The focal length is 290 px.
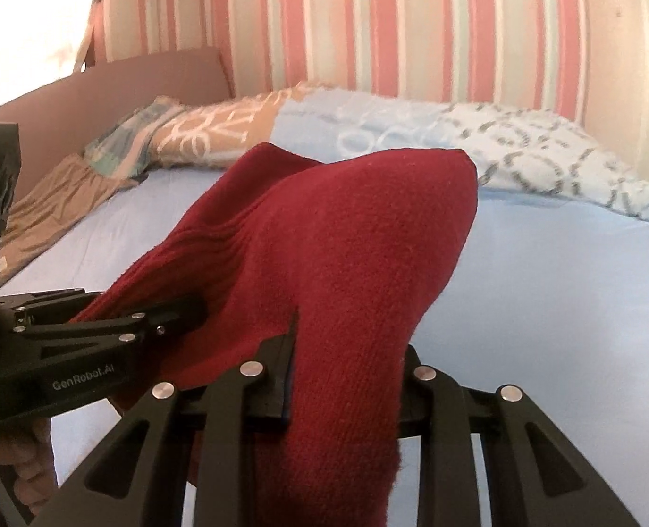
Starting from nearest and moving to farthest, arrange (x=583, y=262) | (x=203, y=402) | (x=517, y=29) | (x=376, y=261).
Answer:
(x=203, y=402), (x=376, y=261), (x=583, y=262), (x=517, y=29)

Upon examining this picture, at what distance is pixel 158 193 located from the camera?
0.762 metres

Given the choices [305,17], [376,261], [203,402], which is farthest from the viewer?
[305,17]

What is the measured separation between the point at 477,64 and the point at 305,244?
5.224 feet

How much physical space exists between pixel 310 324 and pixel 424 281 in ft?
0.130

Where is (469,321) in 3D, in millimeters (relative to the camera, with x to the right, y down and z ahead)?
(183, 76, 334)

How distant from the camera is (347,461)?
61 mm

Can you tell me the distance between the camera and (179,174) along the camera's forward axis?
0.876 m

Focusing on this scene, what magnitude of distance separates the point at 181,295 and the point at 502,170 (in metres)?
0.672

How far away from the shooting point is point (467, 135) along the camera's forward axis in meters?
0.642

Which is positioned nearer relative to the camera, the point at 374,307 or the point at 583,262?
the point at 374,307

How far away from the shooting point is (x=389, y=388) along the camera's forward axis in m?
0.073

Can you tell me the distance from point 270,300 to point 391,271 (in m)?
0.053

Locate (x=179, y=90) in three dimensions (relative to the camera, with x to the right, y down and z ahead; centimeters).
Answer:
(-80.6, -92.2, 124.2)

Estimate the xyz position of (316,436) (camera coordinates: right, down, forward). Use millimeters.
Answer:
(-2, 44, 66)

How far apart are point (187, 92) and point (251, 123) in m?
0.954

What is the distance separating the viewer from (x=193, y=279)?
0.136m

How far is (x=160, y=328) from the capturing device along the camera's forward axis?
10.9 cm

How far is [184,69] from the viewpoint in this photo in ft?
4.091

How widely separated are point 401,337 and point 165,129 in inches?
44.78

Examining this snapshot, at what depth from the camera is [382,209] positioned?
10.6cm

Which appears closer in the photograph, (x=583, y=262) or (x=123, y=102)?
(x=583, y=262)

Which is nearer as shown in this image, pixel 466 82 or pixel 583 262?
pixel 583 262
